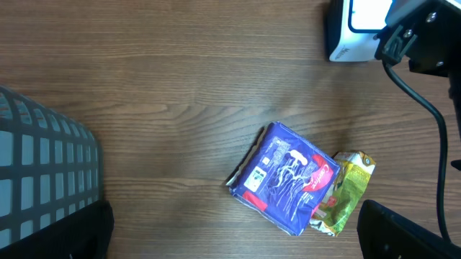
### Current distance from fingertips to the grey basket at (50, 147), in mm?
Roughly 226 mm

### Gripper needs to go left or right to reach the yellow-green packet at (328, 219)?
Right

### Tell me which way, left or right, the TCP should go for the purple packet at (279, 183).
Right

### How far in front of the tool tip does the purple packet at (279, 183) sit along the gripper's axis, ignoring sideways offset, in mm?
Roughly 198 mm

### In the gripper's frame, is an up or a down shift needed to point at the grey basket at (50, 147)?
Down

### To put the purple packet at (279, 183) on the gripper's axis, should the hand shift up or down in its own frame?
Down

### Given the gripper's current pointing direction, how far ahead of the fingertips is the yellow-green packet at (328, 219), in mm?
Roughly 179 mm

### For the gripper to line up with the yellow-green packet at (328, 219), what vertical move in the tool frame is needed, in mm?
Down by 196 mm

